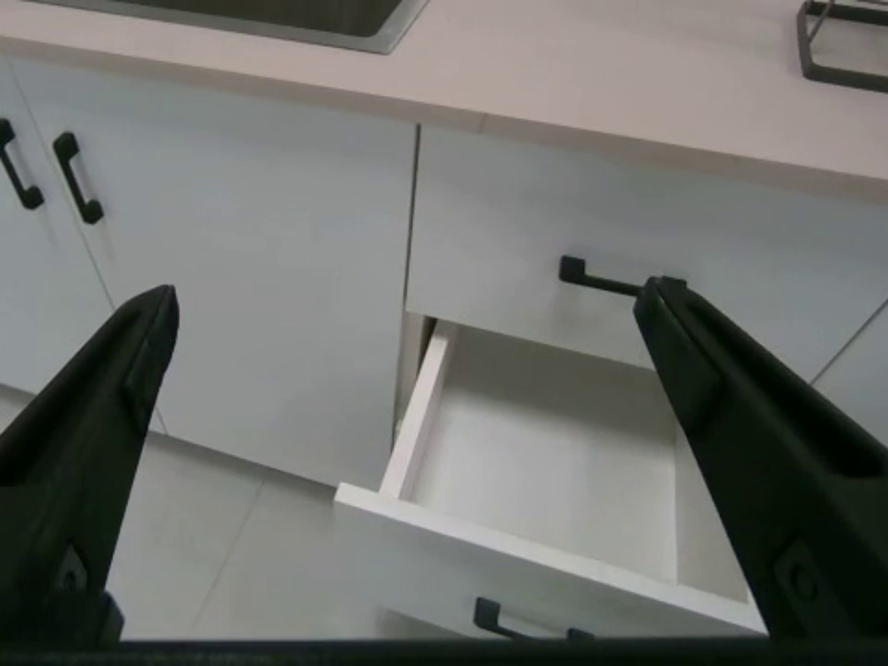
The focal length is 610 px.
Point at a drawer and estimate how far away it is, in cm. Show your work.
Location: (796, 258)
Opposite edges: (414, 224), (880, 306)
Span in the image = sqrt((880 - 414)**2 + (306 - 224)**2) = 473 px
Actual span ~ 37.9 cm
Depth = focal length * actual span / span in the image = 610 * 37.9 / 473 = 48.9 cm
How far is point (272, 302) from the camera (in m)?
0.683
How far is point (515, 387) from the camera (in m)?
0.780
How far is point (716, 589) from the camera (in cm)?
55.0
